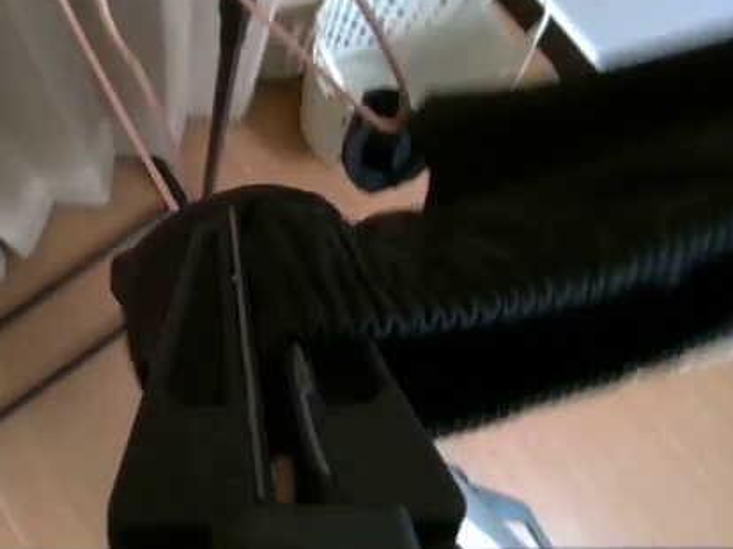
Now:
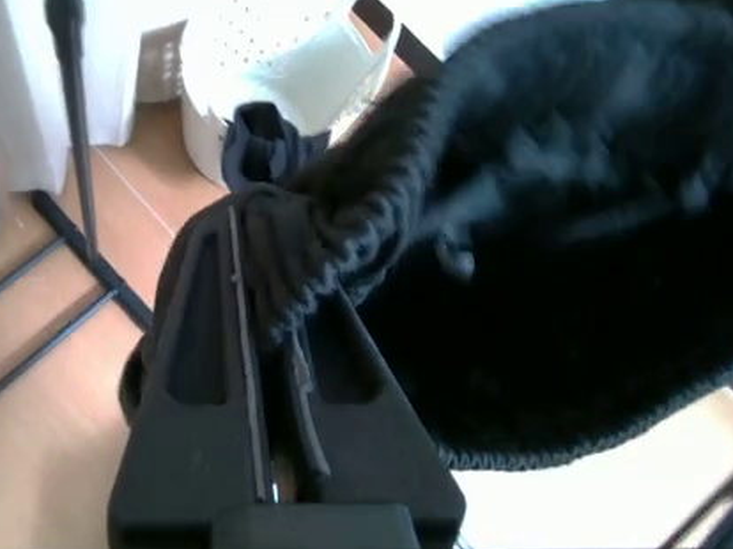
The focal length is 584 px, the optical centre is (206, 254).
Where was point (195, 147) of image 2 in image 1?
[313, 129]
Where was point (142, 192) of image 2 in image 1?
[254, 167]
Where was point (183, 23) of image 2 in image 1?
out of view
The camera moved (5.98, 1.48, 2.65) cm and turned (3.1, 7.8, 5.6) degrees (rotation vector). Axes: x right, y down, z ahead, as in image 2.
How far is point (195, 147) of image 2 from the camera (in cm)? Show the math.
Match in image 1: (313, 129)
Lens distortion: small
Without the rotation = (313, 129) rotated by (-3.1, -7.8, -5.6) degrees = (221, 157)
Parallax in x = 221 − 195 = 26 px
Pixels from centre = 221 − 206 = 15 px
Depth = (focal length × move right − pixels from centre × move ahead) ÷ parallax = (584 × 5.98 − 15 × 2.65) ÷ 26 = (3492.32 − 39.75) ÷ 26 = 3452.57 ÷ 26 = 132.8 cm
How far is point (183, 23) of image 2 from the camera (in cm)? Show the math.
Match in image 1: out of view, so can't triangulate
Estimated depth ≈ 116.8 cm
